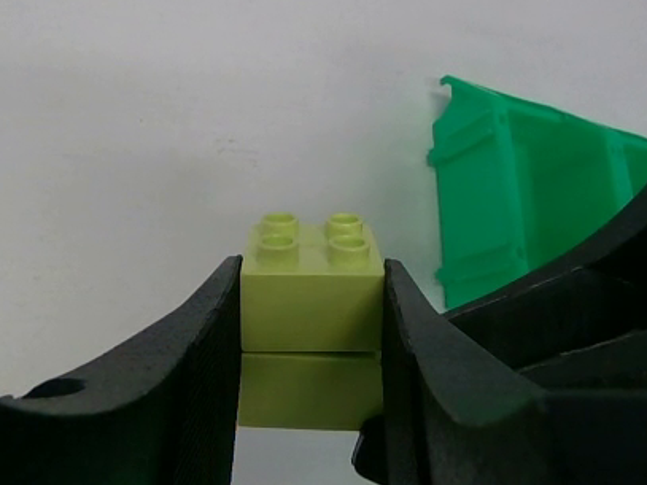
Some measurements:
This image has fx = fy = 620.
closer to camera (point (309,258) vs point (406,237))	Point (309,258).
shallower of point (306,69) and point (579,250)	Point (579,250).
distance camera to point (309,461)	36.9 cm.
